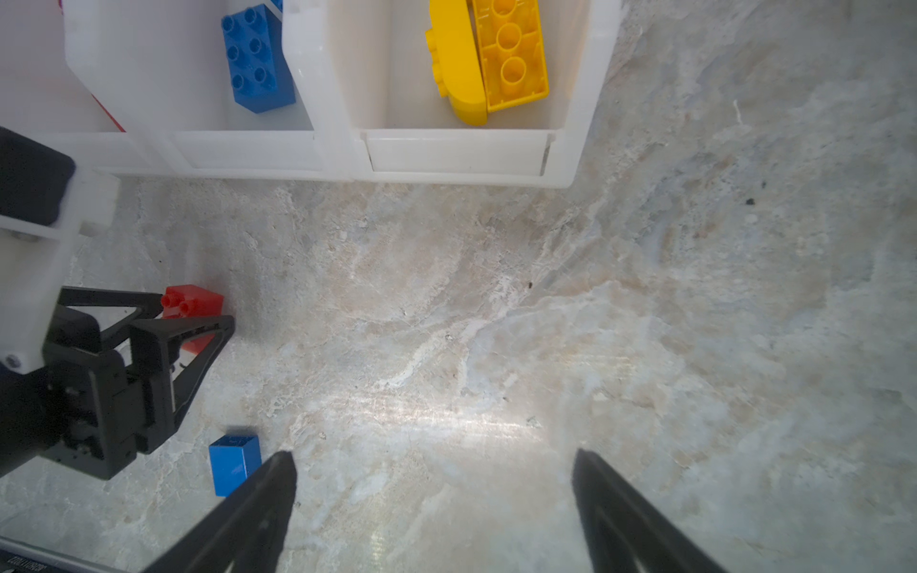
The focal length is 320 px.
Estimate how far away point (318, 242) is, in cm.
22.7
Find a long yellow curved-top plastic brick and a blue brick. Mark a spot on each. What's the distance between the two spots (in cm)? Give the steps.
Long yellow curved-top plastic brick: at (450, 37), depth ≈ 16.3 cm
Blue brick: at (233, 452), depth ≈ 24.0 cm
Gap in the image plane ≈ 28.3 cm
Depth gap = 24.0 - 16.3 = 7.7 cm
Straight-line distance = √(gap in the image plane² + depth gap²) = √(28.3² + 7.7²) = 29.3 cm
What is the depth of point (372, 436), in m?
0.232
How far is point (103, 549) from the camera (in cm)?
30.1
